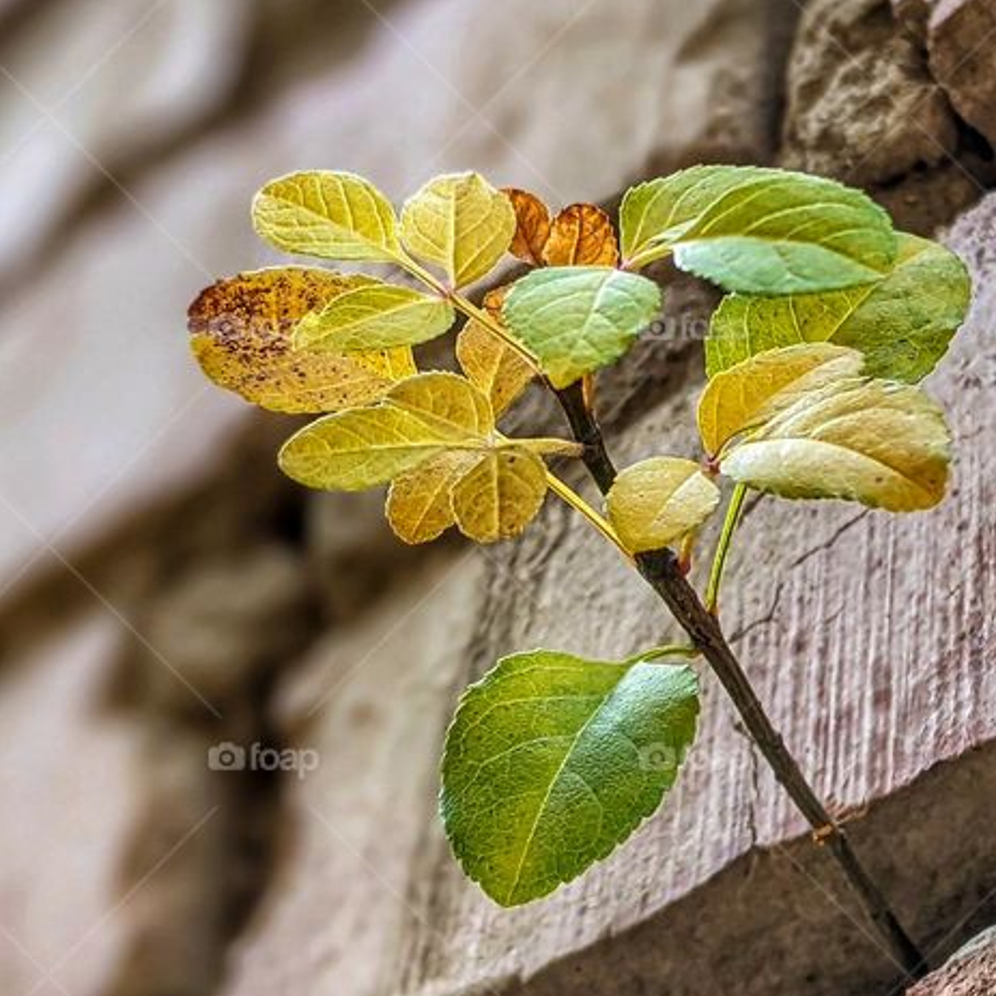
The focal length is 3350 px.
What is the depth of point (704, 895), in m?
0.514
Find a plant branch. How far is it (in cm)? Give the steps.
Position in the image: (743, 698)
Edges: (553, 388), (915, 977)
Size in pixels = √((915 - 553)² + (977 - 388)²) = 691 px
Actual size ≈ 8.7 cm
Distance from the camera = focal length · actual size / size in pixels = 3350 · 8.7 / 691 = 42.2 cm
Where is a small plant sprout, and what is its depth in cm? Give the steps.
Position in the image: (556, 334)
Edges: (459, 179), (911, 973)
Size in pixels = √((911 - 459)² + (973 - 179)²) = 914 px
Actual size ≈ 11.4 cm
Distance from the camera = focal length · actual size / size in pixels = 3350 · 11.4 / 914 = 41.8 cm
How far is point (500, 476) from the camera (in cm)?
41.7
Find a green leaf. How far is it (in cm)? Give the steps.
Position in the image: (857, 317)
Edges: (704, 345), (969, 295)
Size in pixels = √((969 - 704)² + (345 - 295)²) = 270 px
Actual size ≈ 3.4 cm
Distance from the camera = focal length · actual size / size in pixels = 3350 · 3.4 / 270 = 42.2 cm
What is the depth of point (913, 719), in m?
0.500
